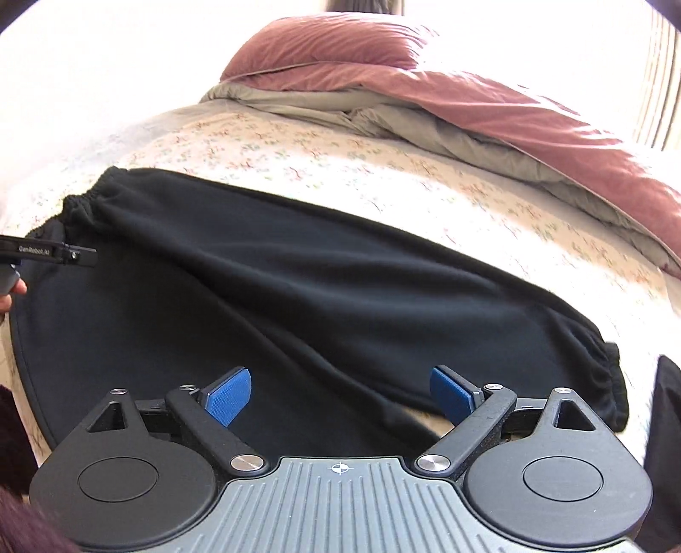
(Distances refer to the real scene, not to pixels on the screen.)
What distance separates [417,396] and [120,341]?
0.272 meters

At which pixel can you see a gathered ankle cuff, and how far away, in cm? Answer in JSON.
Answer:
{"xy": [609, 374], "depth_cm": 23.3}

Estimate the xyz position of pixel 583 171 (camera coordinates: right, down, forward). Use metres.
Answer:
(0.506, -0.258, 0.487)

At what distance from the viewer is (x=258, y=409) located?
0.220 metres

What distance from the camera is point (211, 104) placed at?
871mm

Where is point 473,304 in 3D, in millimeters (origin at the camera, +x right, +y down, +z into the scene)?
(134, 10, 304)

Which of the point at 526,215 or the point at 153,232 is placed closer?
the point at 153,232

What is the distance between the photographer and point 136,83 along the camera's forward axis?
1042 millimetres

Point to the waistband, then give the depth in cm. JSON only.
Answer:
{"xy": [81, 200], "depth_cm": 38.7}

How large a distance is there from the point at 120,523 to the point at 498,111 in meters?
0.766

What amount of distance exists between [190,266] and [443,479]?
30.1 cm

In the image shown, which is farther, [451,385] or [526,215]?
[526,215]

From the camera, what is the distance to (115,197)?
1.251 ft

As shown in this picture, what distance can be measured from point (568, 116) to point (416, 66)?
1.301 feet

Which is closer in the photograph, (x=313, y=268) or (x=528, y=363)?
(x=528, y=363)

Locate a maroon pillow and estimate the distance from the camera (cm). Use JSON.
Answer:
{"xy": [324, 47], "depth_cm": 68.9}

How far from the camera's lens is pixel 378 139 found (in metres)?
0.662

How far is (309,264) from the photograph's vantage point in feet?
1.077

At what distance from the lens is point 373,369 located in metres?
0.243

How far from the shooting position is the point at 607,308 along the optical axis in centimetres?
33.5
